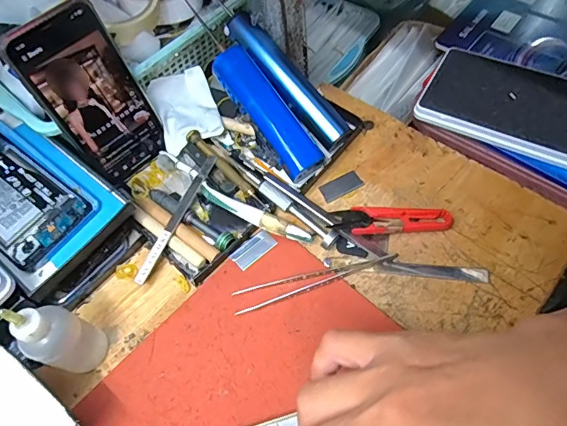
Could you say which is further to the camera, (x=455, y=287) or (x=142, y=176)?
(x=142, y=176)

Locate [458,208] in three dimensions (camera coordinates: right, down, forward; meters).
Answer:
(0.151, -0.004, 0.378)

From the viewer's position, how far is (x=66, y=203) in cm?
35.8

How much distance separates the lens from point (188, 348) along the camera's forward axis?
337 mm

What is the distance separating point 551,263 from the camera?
0.346 metres

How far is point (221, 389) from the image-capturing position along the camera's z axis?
321mm

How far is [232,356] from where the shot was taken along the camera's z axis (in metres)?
0.331

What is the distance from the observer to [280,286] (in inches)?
13.86

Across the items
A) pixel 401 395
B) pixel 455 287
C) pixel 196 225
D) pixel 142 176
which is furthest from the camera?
pixel 142 176

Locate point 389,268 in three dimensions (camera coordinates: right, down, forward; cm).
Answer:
(8.7, 4.5, 35.8)

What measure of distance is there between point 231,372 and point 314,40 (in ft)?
1.579

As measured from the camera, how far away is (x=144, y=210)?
0.389m

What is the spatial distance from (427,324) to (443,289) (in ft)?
0.106

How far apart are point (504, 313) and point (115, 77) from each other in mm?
364

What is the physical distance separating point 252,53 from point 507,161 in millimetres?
265

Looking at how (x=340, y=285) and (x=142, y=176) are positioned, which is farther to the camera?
(x=142, y=176)

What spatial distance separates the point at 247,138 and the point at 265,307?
173mm

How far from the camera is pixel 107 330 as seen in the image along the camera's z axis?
35.5 centimetres

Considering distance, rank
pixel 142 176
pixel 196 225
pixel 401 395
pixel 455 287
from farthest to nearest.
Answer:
pixel 142 176 → pixel 196 225 → pixel 455 287 → pixel 401 395

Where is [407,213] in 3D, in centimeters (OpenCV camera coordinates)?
(10.4, 0.1, 36.7)

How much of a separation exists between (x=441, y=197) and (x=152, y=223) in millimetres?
255

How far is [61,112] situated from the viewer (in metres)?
0.353

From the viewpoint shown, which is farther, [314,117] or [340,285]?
[314,117]
